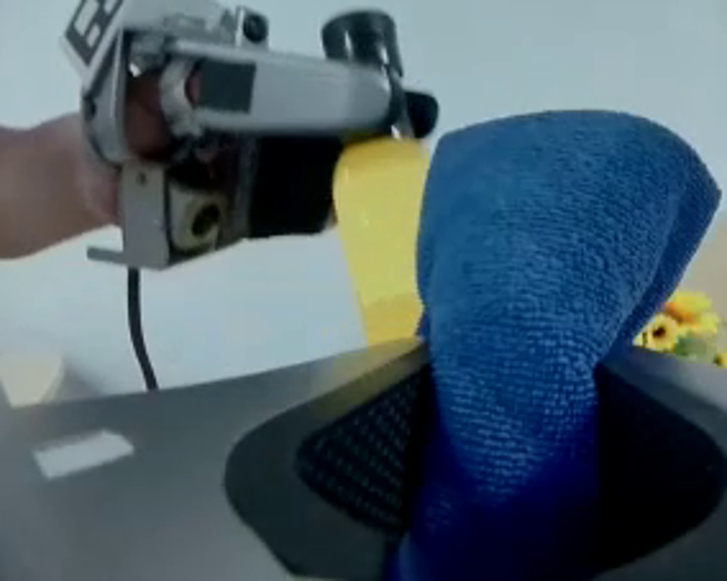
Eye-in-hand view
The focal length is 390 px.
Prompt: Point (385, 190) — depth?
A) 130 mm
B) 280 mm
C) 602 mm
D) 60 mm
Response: A

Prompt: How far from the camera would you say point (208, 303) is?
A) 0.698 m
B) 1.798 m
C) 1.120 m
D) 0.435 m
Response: C

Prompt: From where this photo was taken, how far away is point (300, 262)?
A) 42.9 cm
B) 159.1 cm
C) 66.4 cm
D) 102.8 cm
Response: D

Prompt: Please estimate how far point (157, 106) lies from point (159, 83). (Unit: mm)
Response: 10 mm.

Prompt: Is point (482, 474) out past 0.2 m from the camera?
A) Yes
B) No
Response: B

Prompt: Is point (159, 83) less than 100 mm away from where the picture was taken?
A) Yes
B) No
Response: B

